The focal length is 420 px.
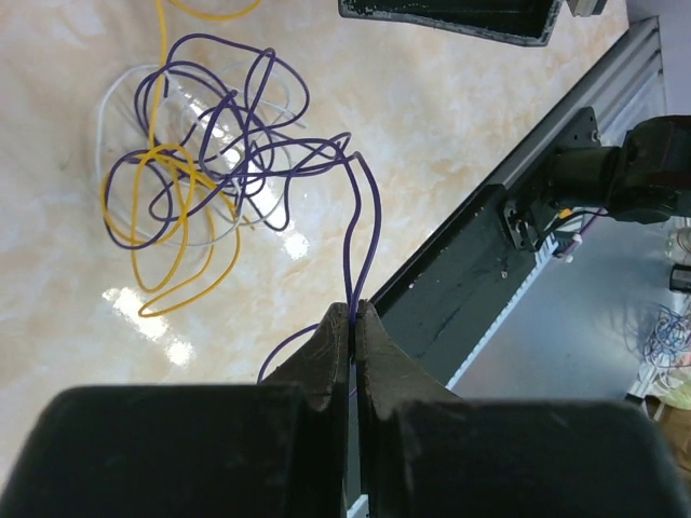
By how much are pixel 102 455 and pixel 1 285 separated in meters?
0.226

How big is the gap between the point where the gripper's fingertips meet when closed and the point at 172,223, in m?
0.146

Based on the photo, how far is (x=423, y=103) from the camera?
344 mm

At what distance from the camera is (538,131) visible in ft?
1.463

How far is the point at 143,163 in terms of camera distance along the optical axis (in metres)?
0.227

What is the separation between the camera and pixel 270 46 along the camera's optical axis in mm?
260

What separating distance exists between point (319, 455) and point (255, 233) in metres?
0.235

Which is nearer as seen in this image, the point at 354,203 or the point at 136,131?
the point at 136,131

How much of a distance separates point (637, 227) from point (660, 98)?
0.189 meters

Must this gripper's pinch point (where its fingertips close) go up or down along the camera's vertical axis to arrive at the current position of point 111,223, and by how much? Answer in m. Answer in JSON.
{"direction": "up", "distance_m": 0.038}

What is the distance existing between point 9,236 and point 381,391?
0.700 ft

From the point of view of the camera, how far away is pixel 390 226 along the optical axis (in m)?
0.343

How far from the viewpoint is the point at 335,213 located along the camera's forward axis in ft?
1.016

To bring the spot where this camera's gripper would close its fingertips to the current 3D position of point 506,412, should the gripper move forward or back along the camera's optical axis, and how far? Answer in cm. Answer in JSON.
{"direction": "back", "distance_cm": 11.7}

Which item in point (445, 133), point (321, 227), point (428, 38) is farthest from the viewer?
point (445, 133)

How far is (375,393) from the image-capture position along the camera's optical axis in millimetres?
72

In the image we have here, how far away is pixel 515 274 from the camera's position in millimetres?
453

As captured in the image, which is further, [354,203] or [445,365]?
[445,365]

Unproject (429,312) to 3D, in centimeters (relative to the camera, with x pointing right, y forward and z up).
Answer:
(7.1, 38.3, -4.8)

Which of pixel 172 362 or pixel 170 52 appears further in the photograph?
pixel 172 362

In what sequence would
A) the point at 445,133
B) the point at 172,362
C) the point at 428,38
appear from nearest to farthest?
the point at 172,362, the point at 428,38, the point at 445,133

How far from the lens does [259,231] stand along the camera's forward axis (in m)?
0.276

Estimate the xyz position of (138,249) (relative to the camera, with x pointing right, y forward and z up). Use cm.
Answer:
(-11.9, 23.5, 0.6)

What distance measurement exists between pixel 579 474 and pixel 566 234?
0.535m

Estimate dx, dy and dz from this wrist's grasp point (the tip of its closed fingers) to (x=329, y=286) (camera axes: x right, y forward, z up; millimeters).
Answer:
(-17, 168, -1)

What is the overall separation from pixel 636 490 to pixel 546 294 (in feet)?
1.710

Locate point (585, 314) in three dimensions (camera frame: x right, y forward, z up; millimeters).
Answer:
(321, 573, -75)
